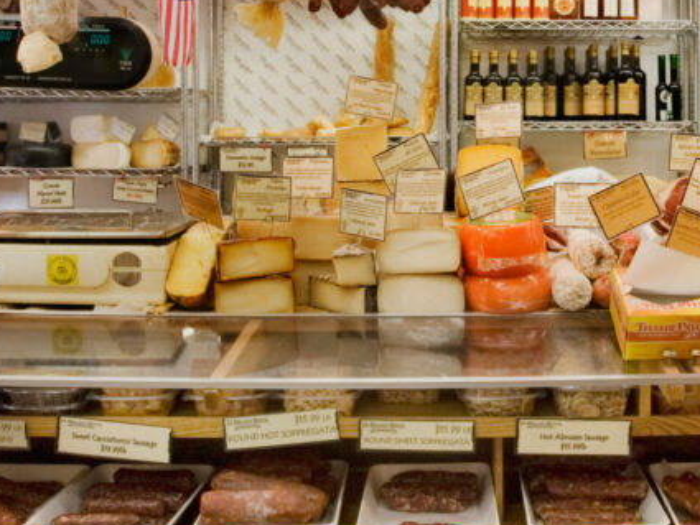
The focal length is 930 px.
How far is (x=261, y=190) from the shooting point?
2761 millimetres

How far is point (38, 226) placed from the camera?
278cm

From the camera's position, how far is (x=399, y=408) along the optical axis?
2.40 m

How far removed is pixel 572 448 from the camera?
2.28m

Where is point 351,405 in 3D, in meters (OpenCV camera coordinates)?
(0.01, 0.34, 2.38)

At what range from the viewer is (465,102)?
5.70m

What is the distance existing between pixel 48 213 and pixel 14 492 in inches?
32.1

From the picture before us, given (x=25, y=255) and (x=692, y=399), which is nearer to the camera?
(x=692, y=399)

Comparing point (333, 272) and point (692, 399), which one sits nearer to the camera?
point (692, 399)

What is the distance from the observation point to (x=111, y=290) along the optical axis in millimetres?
2702

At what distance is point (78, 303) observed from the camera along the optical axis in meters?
2.72

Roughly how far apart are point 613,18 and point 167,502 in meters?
4.08

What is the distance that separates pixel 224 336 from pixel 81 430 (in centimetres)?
39

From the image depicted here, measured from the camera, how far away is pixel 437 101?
5631 mm

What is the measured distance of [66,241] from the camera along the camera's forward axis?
8.84 feet

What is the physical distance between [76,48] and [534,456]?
1.87 meters

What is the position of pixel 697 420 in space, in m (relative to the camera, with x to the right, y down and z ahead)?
(0.85, 0.38, 2.23)

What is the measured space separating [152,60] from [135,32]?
0.10 metres

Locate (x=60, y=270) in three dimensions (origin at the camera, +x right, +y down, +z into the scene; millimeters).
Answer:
(-763, 8, 2676)

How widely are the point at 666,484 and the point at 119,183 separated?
75.0 inches
